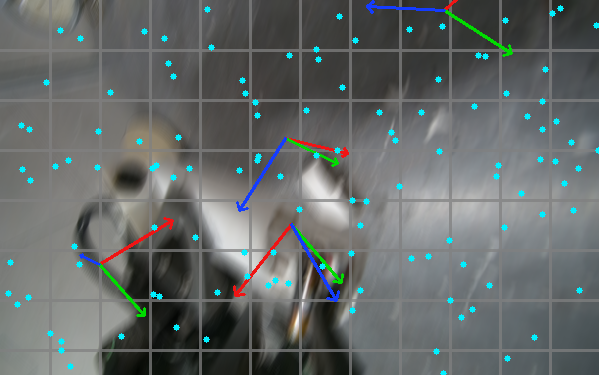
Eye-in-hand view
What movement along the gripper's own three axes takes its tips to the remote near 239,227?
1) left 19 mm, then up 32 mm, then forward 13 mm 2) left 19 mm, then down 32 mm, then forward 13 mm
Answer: 1) left 19 mm, then up 32 mm, then forward 13 mm
